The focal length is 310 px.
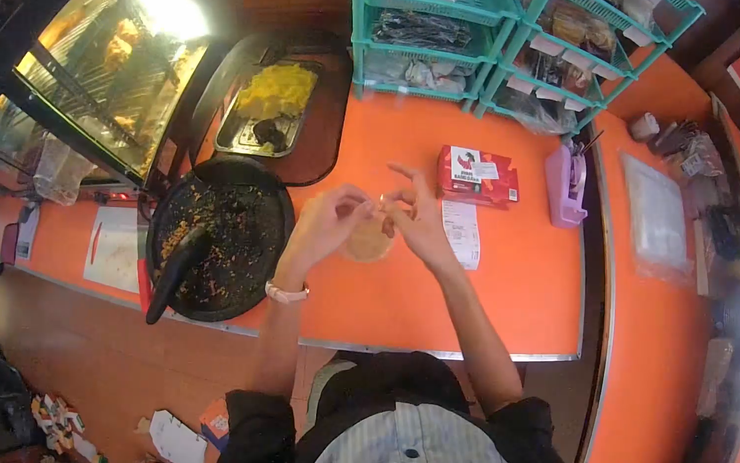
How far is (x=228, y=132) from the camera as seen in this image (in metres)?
0.668

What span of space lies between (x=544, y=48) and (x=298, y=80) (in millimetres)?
567

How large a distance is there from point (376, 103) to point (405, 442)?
2.231ft

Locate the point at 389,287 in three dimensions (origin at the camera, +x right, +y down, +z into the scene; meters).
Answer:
(0.042, 0.123, 0.660)

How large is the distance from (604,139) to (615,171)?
0.103m

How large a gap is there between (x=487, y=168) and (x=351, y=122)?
1.040 feet

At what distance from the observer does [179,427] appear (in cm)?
112.7

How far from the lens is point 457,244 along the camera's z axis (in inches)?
24.07

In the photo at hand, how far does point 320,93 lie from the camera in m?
0.682

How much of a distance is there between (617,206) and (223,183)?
0.936m

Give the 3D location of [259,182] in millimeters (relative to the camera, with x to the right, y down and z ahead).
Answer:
(-235, -109, 618)

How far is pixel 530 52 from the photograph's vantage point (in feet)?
1.880

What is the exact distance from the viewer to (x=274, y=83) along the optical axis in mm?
679

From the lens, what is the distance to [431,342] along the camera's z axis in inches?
26.96

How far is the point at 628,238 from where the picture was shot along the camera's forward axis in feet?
1.783

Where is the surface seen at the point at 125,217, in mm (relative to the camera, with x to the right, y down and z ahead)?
(-624, -58, 595)

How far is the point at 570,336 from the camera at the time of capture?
618 mm
